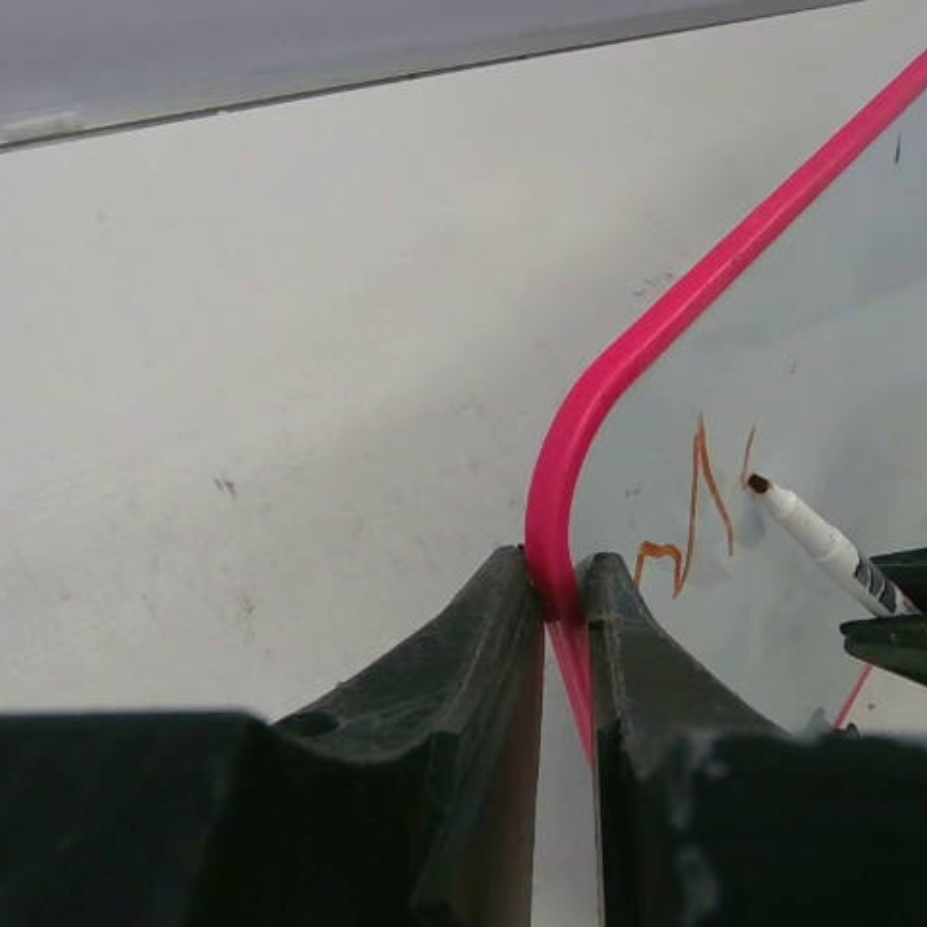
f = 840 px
* **the whiteboard at pixel (825, 358) left-right relation to gripper:** right
* **the marker at pixel (825, 541) left-right relation to gripper:** right
* **fingers to the marker at pixel (825, 541) forward along the approach axis:** 39mm
* **end effector to the whiteboard at pixel (825, 358) axial:** 72mm
